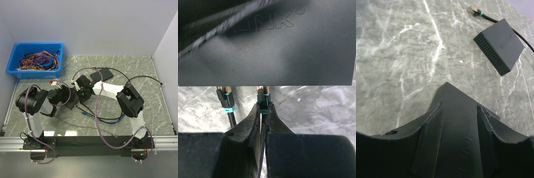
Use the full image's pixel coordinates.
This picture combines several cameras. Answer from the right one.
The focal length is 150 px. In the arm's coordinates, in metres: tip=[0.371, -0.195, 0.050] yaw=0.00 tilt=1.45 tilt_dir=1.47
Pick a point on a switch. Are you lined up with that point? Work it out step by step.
Switch: pixel (453, 96)
Going straight down, the gripper lands at: (448, 113)
Error right in the picture ≈ 0.006 m
Error up in the picture ≈ 0.025 m
Picture right, in the arm's axes = (cos(yaw), sin(yaw)) = (cos(0.00), sin(0.00)) = (1.000, 0.000)
Picture up, in the arm's axes = (-sin(yaw), cos(yaw)) = (0.000, 1.000)
Move = error right × picture right + error up × picture up = 0.006 × (1.000, 0.000) + 0.025 × (0.000, 1.000) = (0.006, 0.025) m
Goal = tip + move = (0.371, -0.195) + (0.006, 0.025) = (0.377, -0.170) m
Length of the move = √(0.006² + 0.025²) = 0.026 m
Lined up (within 0.02 m)? 0.026 ≥ 0.02, so no
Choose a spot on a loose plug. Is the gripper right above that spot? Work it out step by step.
Loose plug: pixel (475, 10)
Going straight down, the gripper lands at: (448, 113)
Error right in the picture ≈ 0.062 m
Error up in the picture ≈ 0.286 m
Picture right, in the arm's axes = (cos(yaw), sin(yaw)) = (cos(0.00), sin(0.00)) = (1.000, 0.000)
Picture up, in the arm's axes = (-sin(yaw), cos(yaw)) = (0.000, 1.000)
Move = error right × picture right + error up × picture up = 0.062 × (1.000, 0.000) + 0.286 × (0.000, 1.000) = (0.062, 0.286) m
Goal = tip + move = (0.371, -0.195) + (0.062, 0.286) = (0.433, 0.091) m
Length of the move = √(0.062² + 0.286²) = 0.293 m
Lined up (within 0.02 m)? 0.293 ≥ 0.02, so no
